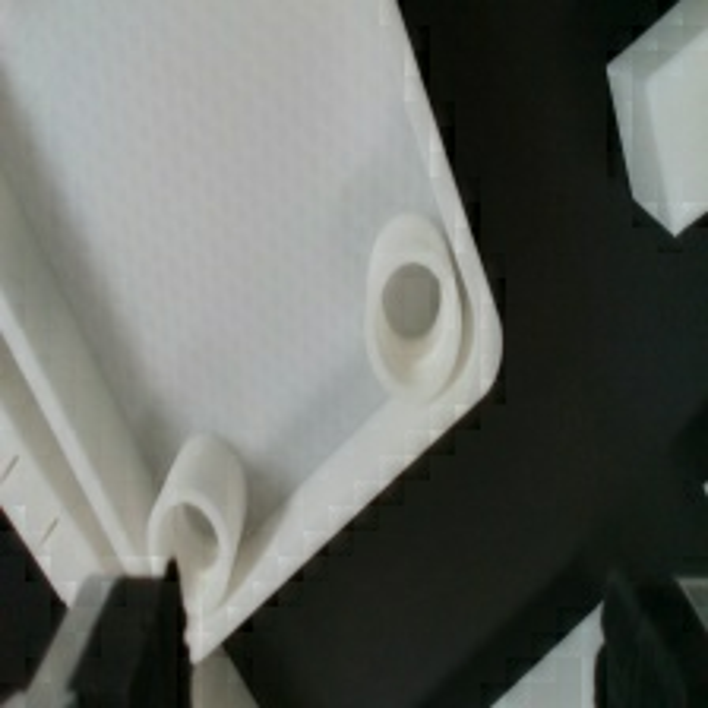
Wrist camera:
Prompt: Distance of the spot at (80,162) from the lens?
Response: around 7.5 inches

Prompt: Tell me whether the spot at (450,39) is closer to the camera than the spot at (172,444). Reply YES or NO.
Response: YES

Prompt: From this vantage point, how far off is the spot at (178,516)?
Response: around 8.0 inches

Prompt: Find out if the spot at (267,175) is farther than 20 inches from the camera
Reply YES or NO.
Response: NO

Prompt: What's the z-distance of the spot at (191,137) from the camera?
Response: around 7.3 inches

Prompt: How far away does the spot at (52,273) sit from the point where this was shot?
Response: around 7.8 inches

